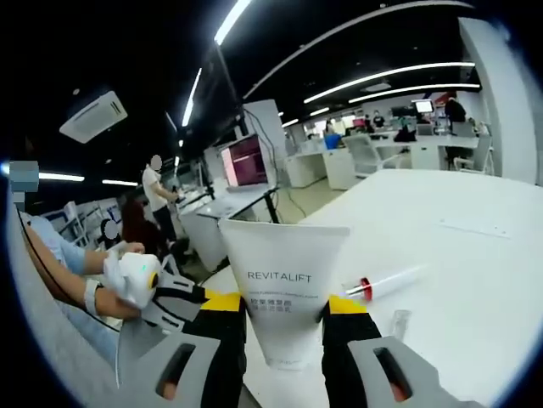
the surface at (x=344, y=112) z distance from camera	497 centimeters.
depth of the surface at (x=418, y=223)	41 centimeters.
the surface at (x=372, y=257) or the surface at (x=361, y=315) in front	The surface at (x=361, y=315).
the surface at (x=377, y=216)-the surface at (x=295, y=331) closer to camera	The surface at (x=295, y=331).
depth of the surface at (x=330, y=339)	6 centimeters.
